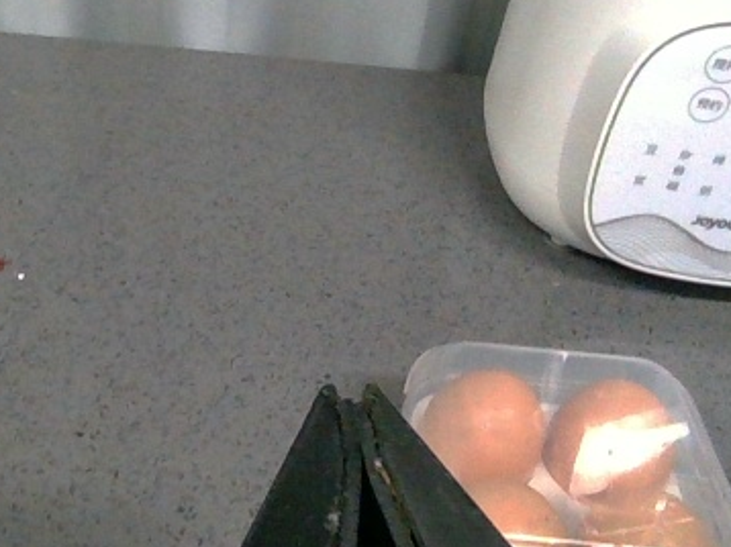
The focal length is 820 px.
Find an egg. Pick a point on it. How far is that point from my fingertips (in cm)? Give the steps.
Where the fingertips would meet: at (336, 416), depth ≈ 10.2 cm
Egg: at (607, 452), depth ≈ 26.1 cm
Ahead = object depth − fingertip depth = 26.1 − 10.2 = 15.9 cm
Right of the fingertips ≈ 10.1 cm
Down from the fingertips ≈ 4.5 cm
Distance = √(ahead² + right² + down²) = √(15.9² + 10.1² + 4.5²) = 19.4 cm
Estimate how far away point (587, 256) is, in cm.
44.9
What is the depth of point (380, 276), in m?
0.421
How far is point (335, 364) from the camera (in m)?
0.364
